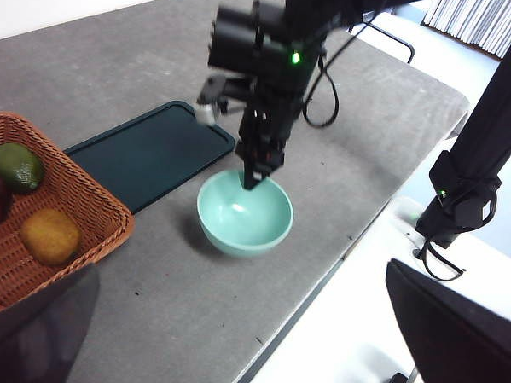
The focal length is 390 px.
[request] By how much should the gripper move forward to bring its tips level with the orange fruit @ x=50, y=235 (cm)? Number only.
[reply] 29.3
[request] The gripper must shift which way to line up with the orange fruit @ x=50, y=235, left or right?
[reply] left
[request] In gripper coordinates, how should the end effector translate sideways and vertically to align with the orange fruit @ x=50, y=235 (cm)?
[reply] 22.5 left; 14.8 down
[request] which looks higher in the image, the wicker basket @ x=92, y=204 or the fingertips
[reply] the wicker basket @ x=92, y=204
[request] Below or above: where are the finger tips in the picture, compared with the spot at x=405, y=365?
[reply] above
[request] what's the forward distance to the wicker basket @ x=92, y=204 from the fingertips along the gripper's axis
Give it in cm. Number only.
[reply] 35.2
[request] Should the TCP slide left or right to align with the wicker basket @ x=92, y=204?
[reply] left
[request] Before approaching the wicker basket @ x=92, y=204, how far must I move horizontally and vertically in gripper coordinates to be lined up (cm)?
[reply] 19.7 left; 13.5 down
